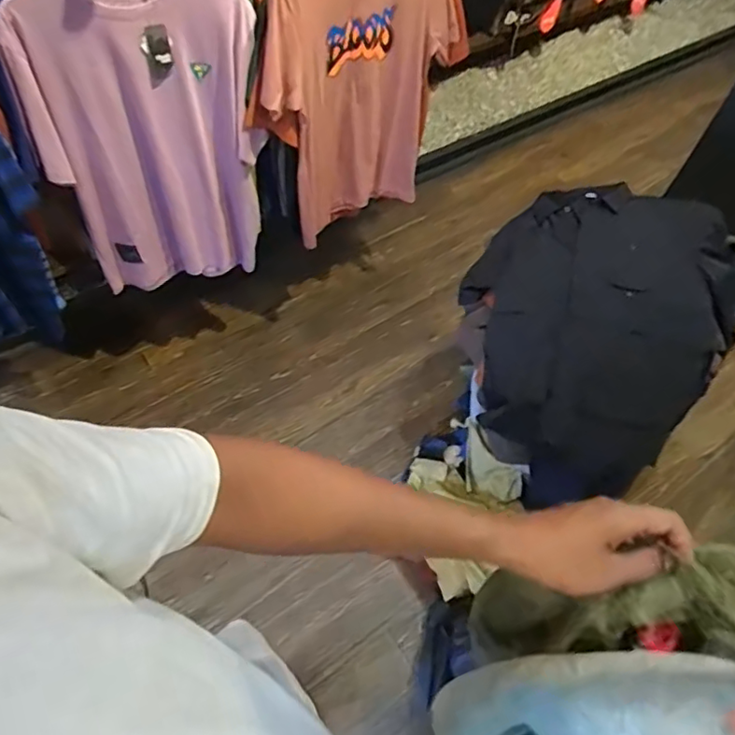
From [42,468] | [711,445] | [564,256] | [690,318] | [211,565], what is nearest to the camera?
[42,468]

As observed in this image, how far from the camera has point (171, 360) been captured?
1.795 m

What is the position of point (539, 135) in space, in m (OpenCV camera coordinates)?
(0.700, -0.948, 2.333)

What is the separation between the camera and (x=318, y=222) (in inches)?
55.62

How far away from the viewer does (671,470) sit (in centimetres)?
168.6

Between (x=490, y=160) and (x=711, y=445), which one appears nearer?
(x=711, y=445)

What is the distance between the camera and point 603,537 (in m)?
0.447

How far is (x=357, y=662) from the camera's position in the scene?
4.524ft

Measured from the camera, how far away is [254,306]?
1.930 metres

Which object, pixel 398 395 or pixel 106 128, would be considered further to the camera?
pixel 398 395

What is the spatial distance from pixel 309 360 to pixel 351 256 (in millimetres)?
458

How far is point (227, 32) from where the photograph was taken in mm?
1043

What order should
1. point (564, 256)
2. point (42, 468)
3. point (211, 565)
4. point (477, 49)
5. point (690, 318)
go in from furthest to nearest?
point (477, 49) > point (211, 565) > point (564, 256) > point (690, 318) > point (42, 468)

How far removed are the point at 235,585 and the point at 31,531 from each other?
125.0 cm

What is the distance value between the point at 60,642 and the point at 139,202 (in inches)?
50.41

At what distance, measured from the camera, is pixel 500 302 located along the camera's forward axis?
1.231 metres

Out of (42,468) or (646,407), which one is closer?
(42,468)

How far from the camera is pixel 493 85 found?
240.1 centimetres

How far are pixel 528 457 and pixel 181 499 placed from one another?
971 millimetres

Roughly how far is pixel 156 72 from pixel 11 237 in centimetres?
48.3

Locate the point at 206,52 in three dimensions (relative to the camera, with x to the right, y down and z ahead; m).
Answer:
(-0.309, -0.605, 1.074)

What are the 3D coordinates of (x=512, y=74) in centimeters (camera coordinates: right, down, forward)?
(62.6, -127.4, 246.6)

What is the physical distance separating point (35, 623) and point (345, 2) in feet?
3.890
